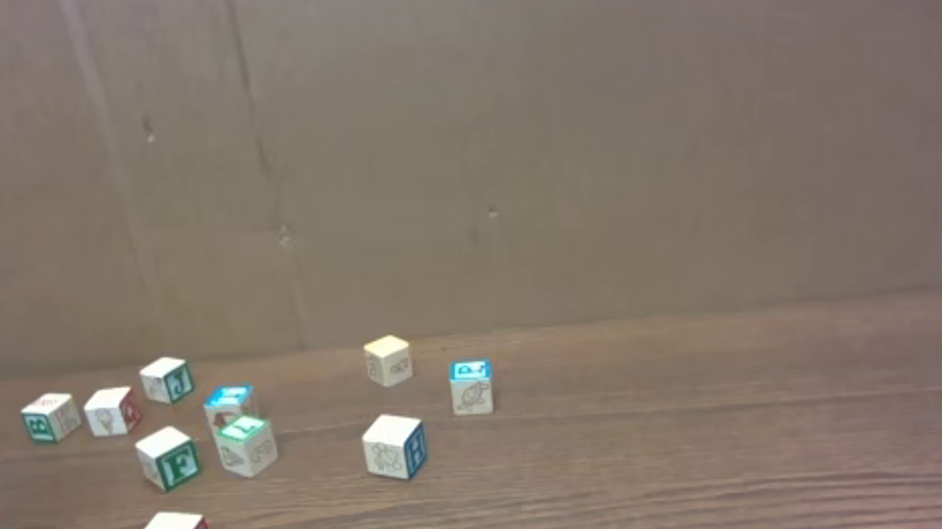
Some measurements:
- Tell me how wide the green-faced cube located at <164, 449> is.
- 3.7 centimeters.
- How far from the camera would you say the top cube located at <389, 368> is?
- 54.7 centimeters.
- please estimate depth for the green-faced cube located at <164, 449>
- 45.6 centimeters.
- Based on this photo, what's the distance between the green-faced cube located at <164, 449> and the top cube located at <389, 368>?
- 18.9 centimeters.
